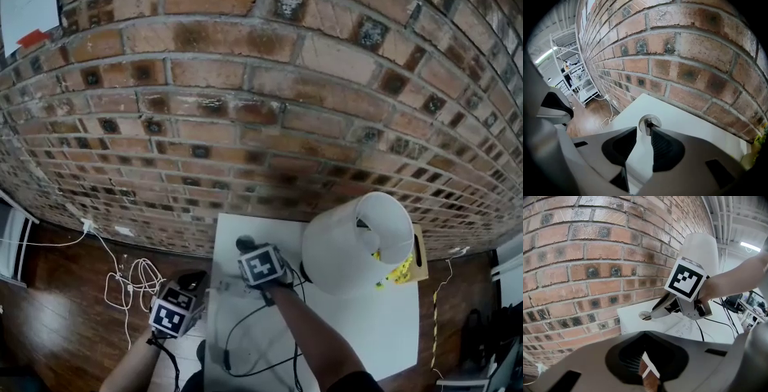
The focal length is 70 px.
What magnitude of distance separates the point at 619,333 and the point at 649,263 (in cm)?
40.6

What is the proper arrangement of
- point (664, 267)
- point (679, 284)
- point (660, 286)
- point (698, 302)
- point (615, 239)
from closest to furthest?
point (679, 284) → point (698, 302) → point (615, 239) → point (664, 267) → point (660, 286)

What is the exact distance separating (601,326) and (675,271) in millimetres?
345

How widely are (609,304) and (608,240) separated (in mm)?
230

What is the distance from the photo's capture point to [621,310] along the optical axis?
0.28 meters

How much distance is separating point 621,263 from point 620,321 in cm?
22.7

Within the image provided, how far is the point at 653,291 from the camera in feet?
1.28

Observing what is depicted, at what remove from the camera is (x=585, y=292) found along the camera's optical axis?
182 millimetres

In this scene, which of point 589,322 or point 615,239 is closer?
point 615,239

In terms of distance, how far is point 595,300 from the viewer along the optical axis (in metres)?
0.21

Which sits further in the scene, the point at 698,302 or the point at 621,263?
the point at 621,263

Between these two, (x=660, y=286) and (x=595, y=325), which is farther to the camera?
(x=660, y=286)

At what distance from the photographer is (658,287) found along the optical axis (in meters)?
0.40

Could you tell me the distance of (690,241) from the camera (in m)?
0.20

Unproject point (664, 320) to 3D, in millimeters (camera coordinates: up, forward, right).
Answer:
(-105, 253, 75)

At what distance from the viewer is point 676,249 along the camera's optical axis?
1.224ft

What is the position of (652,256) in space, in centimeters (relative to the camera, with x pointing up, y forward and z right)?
(16.9, 29.2, 3.1)

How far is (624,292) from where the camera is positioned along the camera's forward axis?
278mm

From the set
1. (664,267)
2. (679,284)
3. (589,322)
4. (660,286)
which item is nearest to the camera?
(679,284)

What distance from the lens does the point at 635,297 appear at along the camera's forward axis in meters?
0.32

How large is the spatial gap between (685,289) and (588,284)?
0.27m

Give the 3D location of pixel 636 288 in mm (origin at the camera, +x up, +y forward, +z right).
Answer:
(27, 306, -42)

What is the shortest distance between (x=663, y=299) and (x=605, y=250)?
0.25 meters
